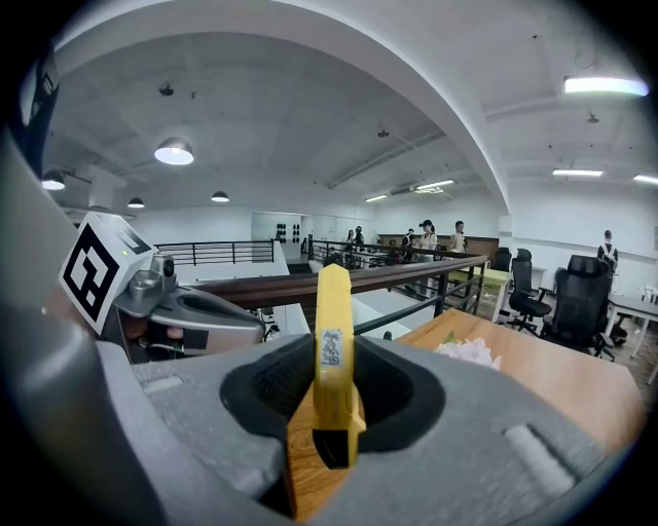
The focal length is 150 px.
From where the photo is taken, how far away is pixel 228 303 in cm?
16.4

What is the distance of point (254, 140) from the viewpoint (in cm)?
301.8

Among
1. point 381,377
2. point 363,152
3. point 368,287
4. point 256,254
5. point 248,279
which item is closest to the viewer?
point 381,377

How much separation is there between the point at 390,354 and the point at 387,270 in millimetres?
546

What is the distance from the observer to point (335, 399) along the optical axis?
8.8 cm

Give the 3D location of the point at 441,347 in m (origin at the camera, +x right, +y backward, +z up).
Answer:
(0.206, -0.234, -0.168)

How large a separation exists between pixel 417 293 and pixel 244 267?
563.6 cm

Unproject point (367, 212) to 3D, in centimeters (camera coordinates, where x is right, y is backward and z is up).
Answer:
(160.7, -681.2, 214.9)

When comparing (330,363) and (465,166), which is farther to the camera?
(465,166)

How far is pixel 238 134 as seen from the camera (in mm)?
2676

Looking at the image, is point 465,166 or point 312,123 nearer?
point 312,123

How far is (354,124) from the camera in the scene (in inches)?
102.83

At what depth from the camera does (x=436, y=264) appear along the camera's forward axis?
797mm

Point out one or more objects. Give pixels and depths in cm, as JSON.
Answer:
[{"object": "knife", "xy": [333, 340], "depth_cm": 10.8}]

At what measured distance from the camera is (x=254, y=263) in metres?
5.658

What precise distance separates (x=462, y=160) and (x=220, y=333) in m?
5.303

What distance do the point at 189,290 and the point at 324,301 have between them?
0.527ft

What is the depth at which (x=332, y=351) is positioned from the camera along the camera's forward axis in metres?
0.104
